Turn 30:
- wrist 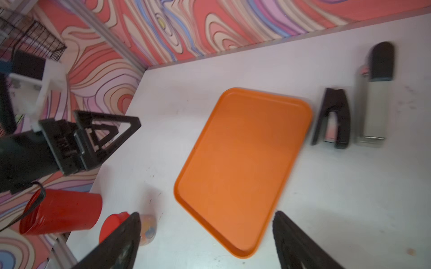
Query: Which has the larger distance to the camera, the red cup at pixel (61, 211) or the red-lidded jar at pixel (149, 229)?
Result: the red cup
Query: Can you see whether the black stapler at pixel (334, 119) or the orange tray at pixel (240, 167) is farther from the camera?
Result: the orange tray
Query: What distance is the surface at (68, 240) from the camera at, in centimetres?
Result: 53.5 cm
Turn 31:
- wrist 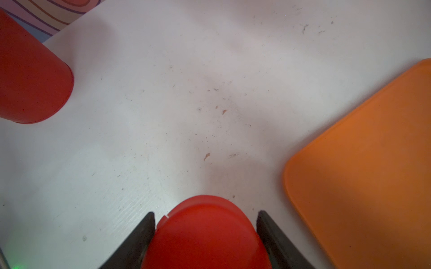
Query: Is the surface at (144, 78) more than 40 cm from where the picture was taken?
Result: no
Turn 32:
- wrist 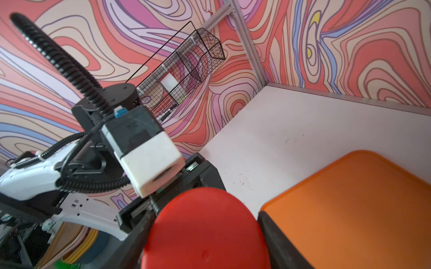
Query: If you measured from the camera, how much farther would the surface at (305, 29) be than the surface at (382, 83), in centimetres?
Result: 7.6 cm
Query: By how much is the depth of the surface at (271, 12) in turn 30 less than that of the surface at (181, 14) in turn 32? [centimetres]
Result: 19.9 cm
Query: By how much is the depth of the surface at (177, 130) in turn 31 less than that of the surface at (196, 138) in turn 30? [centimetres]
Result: 21.9 cm
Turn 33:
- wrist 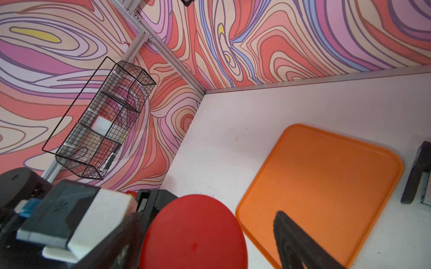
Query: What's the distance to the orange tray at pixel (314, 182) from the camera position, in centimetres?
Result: 34.8 cm
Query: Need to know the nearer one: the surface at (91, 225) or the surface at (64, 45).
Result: the surface at (91, 225)
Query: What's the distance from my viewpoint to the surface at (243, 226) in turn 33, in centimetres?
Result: 40.2 cm
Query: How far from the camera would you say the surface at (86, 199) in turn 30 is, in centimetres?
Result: 49.1 cm
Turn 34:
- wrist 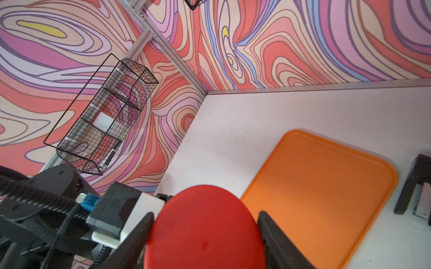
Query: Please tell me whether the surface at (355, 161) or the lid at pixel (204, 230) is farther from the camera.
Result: the surface at (355, 161)
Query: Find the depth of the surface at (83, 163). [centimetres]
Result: 54.2 cm
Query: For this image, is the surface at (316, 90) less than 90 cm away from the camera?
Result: yes
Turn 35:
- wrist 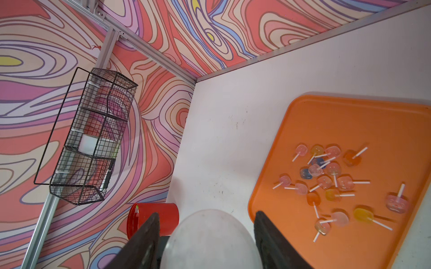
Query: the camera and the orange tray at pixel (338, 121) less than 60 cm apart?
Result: yes
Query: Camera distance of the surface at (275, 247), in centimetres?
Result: 6.8 cm
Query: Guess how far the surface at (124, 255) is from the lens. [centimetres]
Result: 6.3 cm
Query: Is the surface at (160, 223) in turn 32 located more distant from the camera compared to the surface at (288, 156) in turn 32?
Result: no
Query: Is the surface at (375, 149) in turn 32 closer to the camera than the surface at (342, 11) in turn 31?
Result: no
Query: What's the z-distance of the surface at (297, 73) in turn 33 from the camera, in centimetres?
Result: 51.1 cm
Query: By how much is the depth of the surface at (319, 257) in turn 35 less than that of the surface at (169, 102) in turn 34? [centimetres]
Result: 49.9 cm
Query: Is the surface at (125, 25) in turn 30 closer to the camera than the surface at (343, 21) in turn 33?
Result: no
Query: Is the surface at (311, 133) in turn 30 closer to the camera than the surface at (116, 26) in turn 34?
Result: yes
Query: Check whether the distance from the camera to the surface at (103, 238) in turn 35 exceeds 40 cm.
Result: yes
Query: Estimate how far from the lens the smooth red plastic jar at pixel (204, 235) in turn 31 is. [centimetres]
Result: 7.1 cm
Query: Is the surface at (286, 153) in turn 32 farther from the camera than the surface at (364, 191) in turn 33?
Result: yes
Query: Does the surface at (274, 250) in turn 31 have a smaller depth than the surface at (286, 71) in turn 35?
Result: yes
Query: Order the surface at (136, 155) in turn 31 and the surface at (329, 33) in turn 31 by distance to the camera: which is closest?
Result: the surface at (136, 155) in turn 31
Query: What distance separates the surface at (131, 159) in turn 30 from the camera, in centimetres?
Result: 53.8 cm
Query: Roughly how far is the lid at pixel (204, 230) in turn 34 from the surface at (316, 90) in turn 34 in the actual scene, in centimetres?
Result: 54.9 cm
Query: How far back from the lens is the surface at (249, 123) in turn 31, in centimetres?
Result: 21.1 cm
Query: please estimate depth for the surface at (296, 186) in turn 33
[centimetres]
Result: 36.6 cm
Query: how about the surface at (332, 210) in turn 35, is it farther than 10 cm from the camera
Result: yes
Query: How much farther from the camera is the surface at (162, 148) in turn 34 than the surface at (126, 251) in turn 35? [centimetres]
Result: 72.1 cm
